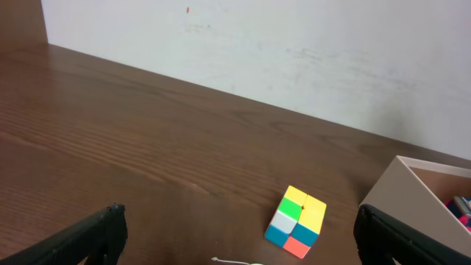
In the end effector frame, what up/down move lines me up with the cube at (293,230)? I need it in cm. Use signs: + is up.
-13.8
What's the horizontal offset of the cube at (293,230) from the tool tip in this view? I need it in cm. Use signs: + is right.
+6.2
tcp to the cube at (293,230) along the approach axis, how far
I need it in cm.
11.6
